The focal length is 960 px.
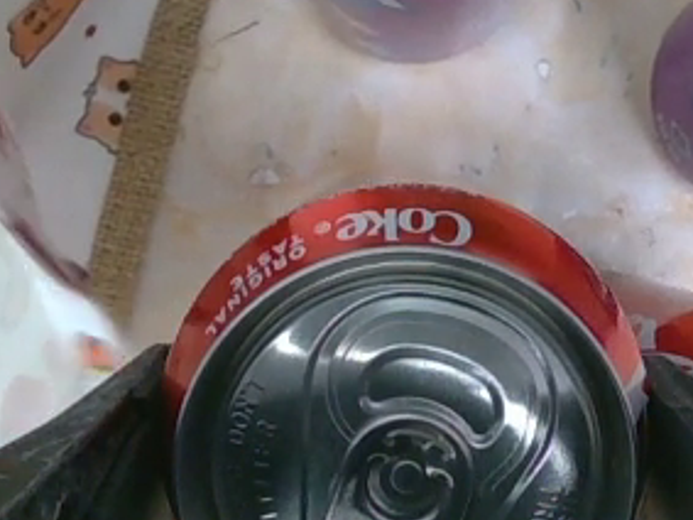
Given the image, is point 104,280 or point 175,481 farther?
point 104,280

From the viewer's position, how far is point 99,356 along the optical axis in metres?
0.275

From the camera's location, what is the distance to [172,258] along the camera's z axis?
274 mm

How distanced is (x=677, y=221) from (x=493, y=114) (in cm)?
6.2

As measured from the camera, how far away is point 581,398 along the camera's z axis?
0.112 metres

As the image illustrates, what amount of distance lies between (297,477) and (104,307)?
169 millimetres

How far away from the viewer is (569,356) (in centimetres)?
11.2

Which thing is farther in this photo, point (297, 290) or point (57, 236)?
point (57, 236)

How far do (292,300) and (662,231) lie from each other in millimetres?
185

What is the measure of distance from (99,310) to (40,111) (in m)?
0.056

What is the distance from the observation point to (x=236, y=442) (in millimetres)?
115

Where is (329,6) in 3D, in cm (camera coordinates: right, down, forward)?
(-0.4, -6.1, 23.1)

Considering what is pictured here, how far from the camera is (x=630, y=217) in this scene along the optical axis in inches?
10.67

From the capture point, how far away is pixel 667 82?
24.6cm

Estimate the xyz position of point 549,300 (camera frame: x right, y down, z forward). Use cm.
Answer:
(2.4, 0.5, 11.2)

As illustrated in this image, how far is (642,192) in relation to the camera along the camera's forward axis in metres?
0.271

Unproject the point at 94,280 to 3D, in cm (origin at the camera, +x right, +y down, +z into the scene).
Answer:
(-6.8, 0.6, 27.1)

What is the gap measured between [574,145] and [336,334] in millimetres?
174

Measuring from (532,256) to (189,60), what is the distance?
176 mm

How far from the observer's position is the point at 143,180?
0.270 m

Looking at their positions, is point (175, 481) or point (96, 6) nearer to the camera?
point (175, 481)
